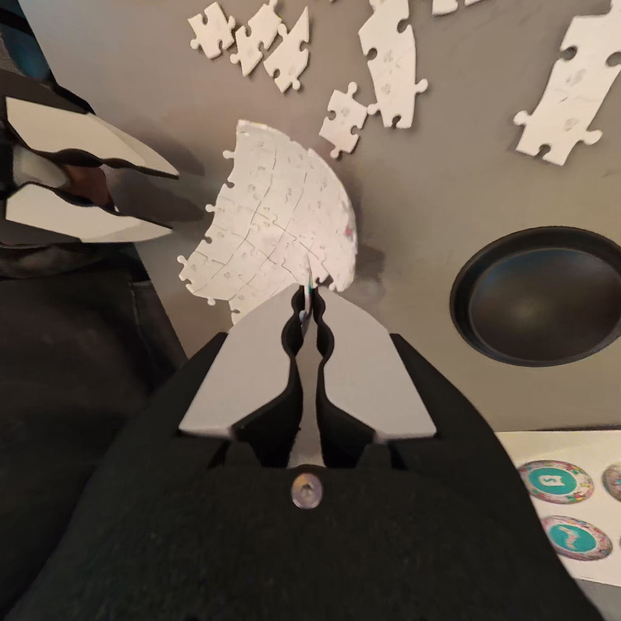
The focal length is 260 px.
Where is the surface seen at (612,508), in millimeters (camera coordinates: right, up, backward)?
(215, -141, -185)

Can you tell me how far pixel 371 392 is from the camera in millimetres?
73

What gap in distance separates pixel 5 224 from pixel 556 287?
337mm

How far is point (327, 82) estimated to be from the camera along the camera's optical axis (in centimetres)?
17.2

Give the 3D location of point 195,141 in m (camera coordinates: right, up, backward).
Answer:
(-0.101, 0.149, -0.229)

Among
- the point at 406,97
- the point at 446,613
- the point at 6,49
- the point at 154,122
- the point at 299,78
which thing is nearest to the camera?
the point at 446,613

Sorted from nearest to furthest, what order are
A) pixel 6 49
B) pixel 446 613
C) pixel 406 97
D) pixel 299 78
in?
pixel 446 613
pixel 406 97
pixel 299 78
pixel 6 49

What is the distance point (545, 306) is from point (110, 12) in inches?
15.82

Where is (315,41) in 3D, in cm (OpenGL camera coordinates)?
(0.3, 17.2, -16.7)

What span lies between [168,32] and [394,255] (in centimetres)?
24.9

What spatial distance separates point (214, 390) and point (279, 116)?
8.04 inches

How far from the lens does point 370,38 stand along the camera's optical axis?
0.15 m

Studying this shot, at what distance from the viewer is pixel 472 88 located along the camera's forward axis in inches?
5.66

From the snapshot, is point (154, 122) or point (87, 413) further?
point (87, 413)

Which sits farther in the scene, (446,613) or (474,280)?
(474,280)

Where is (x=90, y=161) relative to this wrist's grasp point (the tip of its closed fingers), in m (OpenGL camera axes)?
(-0.156, 0.095, -0.042)

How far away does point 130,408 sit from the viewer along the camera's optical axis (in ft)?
1.15

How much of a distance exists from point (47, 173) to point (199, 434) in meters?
0.24

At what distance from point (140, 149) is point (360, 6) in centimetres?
16.1

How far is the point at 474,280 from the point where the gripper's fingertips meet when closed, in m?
0.11

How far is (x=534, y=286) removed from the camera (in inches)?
5.98

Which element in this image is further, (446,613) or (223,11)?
(223,11)

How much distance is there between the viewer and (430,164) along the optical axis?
0.537 ft

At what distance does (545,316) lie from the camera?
0.15 meters

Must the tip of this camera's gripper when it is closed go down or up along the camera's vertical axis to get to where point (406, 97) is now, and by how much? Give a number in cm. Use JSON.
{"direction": "up", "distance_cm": 11.5}

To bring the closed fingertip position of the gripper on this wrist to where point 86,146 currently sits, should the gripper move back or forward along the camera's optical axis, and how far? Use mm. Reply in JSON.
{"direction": "forward", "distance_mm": 23}

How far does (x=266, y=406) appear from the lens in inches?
2.68
